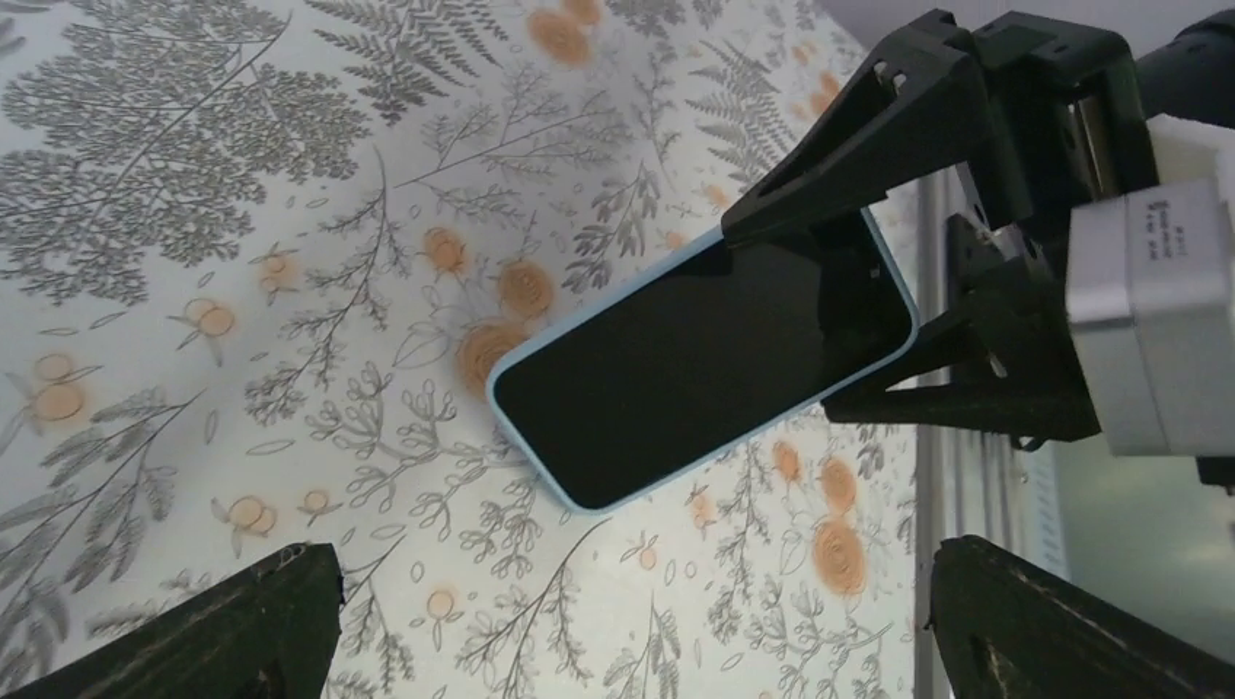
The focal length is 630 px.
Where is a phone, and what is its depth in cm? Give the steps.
Pixel: (747, 328)
Opposite edges: (519, 446), (888, 249)
Span in the image = sqrt((888 - 519)^2 + (446 - 249)^2) = 418 px
Physical span: about 14.8 cm
Distance = focal length * physical span / span in the image = 630 * 14.8 / 418 = 22.3 cm
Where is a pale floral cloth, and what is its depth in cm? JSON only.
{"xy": [332, 185], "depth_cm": 25.6}
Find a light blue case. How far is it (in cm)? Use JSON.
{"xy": [577, 319], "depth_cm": 22.2}
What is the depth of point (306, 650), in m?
0.087
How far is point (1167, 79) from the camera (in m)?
0.162
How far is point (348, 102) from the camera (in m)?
0.275
